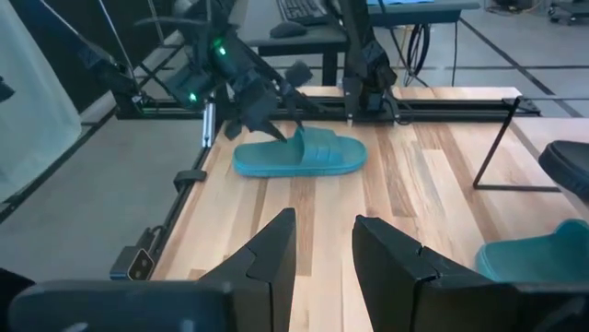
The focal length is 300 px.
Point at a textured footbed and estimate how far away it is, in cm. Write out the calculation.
Pixel: (569, 176)
Opposite edges: (559, 183), (572, 165)
Apparent size = sqrt((572 - 559)^2 + (183 - 165)^2) = 22 px
Physical size: about 2.2 cm
Depth = focal length * physical size / apparent size = 300 * 2.2 / 22 = 30.0 cm
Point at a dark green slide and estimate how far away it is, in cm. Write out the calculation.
Pixel: (317, 153)
Opposite edges: (233, 154), (365, 150)
Apparent size = sqrt((365 - 233)^2 + (154 - 150)^2) = 132 px
Physical size: about 25.8 cm
Depth = focal length * physical size / apparent size = 300 * 25.8 / 132 = 58.6 cm
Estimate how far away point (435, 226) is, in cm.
47.9
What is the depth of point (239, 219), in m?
0.506
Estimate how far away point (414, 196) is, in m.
0.528
